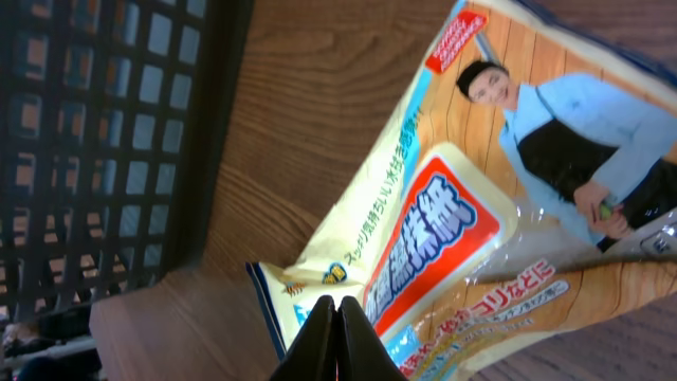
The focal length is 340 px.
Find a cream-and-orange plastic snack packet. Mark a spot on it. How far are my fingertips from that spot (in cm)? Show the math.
Where the fingertips would meet: pixel (334, 315), depth ≈ 9.5 cm
Cream-and-orange plastic snack packet: pixel (494, 238), depth ≈ 11.5 cm
Forward = object depth − fingertip depth = 11.5 − 9.5 = 2.0 cm
Right of the fingertips ≈ 5.4 cm
Down from the fingertips ≈ -1.8 cm
Total distance = √(forward² + right² + down²) = √(2.0² + 5.4² + (-1.8)²) = 6.0 cm
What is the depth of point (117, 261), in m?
0.277
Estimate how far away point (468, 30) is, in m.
0.145
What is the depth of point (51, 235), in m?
0.236
